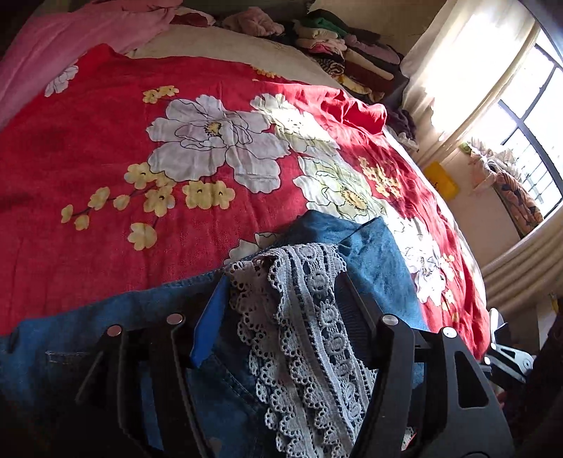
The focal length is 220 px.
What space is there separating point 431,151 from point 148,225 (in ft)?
5.875

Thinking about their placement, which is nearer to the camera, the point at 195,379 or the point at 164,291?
the point at 195,379

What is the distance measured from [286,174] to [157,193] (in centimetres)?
13.0

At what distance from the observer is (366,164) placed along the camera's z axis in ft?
1.190

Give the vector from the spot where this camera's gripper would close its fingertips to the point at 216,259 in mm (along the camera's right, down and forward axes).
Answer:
(-44, -11, 15)

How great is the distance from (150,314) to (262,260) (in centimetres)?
7.2

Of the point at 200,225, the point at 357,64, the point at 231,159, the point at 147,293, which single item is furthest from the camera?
the point at 357,64

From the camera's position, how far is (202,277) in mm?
127

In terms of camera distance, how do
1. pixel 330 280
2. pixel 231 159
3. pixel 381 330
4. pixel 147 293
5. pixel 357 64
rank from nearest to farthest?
pixel 381 330, pixel 147 293, pixel 330 280, pixel 231 159, pixel 357 64

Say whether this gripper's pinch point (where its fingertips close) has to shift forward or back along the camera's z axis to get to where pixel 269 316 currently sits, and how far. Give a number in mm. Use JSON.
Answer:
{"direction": "back", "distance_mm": 19}

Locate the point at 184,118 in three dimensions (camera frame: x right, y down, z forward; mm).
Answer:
(-108, -119, 205)

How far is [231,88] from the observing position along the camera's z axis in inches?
10.73

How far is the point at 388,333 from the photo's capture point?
0.215 ft

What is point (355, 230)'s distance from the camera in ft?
0.650

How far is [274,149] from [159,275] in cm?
18.2

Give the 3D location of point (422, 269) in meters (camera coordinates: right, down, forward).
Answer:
(0.189, 0.059, 0.239)

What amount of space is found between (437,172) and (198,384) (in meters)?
1.800

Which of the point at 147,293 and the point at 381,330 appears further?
the point at 147,293

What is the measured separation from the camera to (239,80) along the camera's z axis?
0.985 ft

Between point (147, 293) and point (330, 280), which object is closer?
point (147, 293)

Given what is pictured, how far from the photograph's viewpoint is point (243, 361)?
9.9 cm

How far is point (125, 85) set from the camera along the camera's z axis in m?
0.206

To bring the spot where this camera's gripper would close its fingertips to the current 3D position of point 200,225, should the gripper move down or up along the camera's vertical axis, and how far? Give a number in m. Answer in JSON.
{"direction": "up", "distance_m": 0.034}

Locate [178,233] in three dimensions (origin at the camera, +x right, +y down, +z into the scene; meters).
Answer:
(-0.073, 0.006, 0.143)

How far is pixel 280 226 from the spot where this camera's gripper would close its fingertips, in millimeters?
63

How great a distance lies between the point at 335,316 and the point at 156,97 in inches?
10.84

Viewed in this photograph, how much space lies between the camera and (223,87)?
0.262 meters
